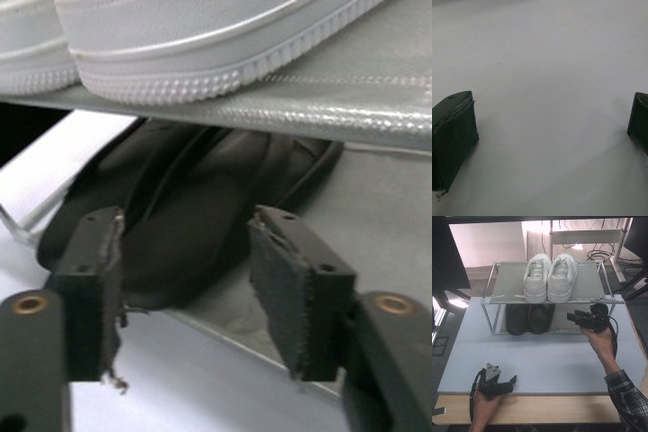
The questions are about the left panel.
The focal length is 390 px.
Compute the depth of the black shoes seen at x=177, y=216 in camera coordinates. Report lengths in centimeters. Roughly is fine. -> about 33 cm
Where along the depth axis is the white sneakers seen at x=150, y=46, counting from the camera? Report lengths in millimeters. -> about 121 mm
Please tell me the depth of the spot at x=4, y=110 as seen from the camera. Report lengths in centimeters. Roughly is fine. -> about 115 cm
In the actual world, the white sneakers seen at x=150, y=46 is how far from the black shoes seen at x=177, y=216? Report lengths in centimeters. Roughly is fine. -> about 21 cm
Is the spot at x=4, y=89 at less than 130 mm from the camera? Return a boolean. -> false
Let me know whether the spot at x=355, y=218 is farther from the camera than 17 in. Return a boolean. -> false
